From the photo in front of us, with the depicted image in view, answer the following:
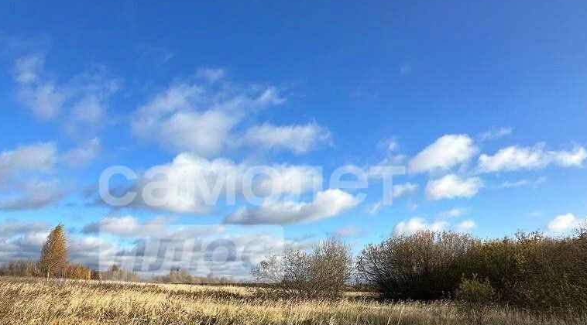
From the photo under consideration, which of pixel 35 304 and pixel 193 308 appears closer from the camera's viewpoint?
pixel 35 304

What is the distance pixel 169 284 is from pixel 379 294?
83.2 feet

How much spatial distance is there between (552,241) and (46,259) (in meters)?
67.7

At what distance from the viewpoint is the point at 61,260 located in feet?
228

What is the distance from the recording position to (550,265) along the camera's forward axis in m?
22.2

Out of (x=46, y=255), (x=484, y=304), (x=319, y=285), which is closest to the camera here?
(x=484, y=304)

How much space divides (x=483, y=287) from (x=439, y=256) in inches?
698

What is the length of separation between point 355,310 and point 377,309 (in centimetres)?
204

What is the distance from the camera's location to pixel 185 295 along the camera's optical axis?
25739 millimetres

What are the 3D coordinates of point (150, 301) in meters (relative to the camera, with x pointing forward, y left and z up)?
(16.11, 5.44, -5.21)

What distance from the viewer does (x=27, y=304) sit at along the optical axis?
33.6ft

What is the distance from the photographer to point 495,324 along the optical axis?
46.9ft

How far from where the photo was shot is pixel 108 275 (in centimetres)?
6792

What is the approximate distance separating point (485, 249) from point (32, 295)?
32.2m

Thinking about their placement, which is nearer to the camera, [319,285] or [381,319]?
[381,319]

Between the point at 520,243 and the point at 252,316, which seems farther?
the point at 520,243

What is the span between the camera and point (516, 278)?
3023 centimetres

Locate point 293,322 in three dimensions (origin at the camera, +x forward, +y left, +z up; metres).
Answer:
(13.36, 0.09, -4.74)

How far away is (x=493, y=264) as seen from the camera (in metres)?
33.8

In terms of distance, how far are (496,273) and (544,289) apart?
14.1 metres

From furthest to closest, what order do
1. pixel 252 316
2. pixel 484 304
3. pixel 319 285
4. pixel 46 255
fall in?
1. pixel 46 255
2. pixel 319 285
3. pixel 484 304
4. pixel 252 316

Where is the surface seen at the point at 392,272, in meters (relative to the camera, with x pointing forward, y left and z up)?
(40.83, -8.49, -9.78)

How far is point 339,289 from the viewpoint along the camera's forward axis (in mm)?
30352
